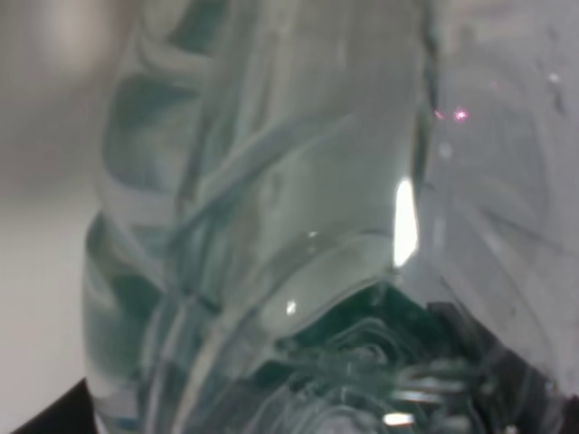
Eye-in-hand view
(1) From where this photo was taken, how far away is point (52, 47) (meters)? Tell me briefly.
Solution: I'd estimate 0.164 m.
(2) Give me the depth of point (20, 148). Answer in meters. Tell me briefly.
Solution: Roughly 0.164 m.
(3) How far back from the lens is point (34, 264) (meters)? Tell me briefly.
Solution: Approximately 0.182 m.
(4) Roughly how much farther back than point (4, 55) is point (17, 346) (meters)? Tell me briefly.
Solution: 0.031 m more distance.
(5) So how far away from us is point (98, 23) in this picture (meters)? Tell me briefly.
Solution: 0.175 m or so.
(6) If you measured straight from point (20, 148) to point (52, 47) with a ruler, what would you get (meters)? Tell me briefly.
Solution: Roughly 0.031 m.
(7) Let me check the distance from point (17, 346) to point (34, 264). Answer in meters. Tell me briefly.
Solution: Around 0.029 m, point to point.
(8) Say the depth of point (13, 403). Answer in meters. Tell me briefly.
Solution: Estimated at 0.188 m.
